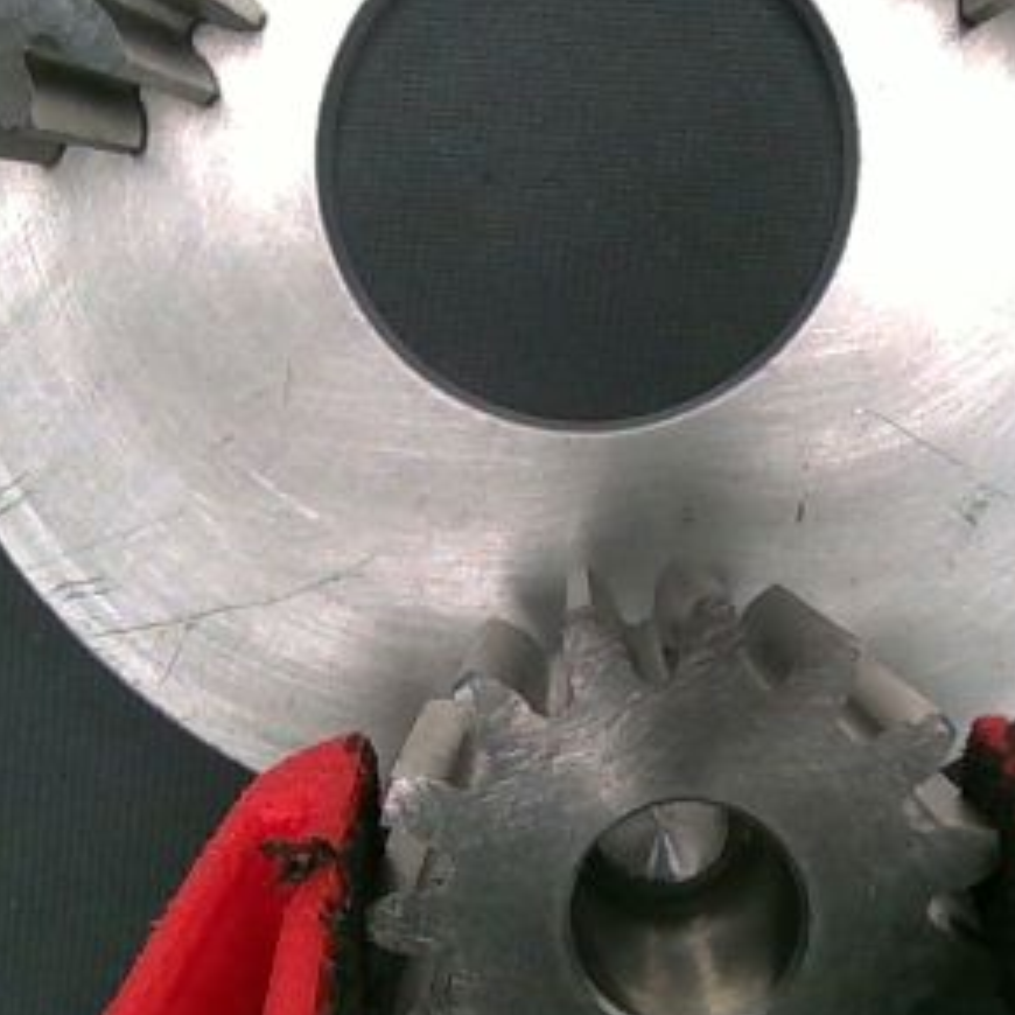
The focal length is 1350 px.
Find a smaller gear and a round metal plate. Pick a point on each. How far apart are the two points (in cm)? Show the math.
Smaller gear: at (687, 848), depth ~ 9.7 cm
Round metal plate: at (1006, 418), depth ~ 12.9 cm
Difference in the image plane ~ 4.6 cm
Depth difference = 12.9 - 9.7 = 3.2 cm
Straight-line distance = sqrt(difference in the image plane**2 + depth difference**2) = sqrt(4.6**2 + 3.2**2) = 5.6 cm
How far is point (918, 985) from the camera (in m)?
0.084
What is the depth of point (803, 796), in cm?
8.3
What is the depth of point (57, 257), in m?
0.128
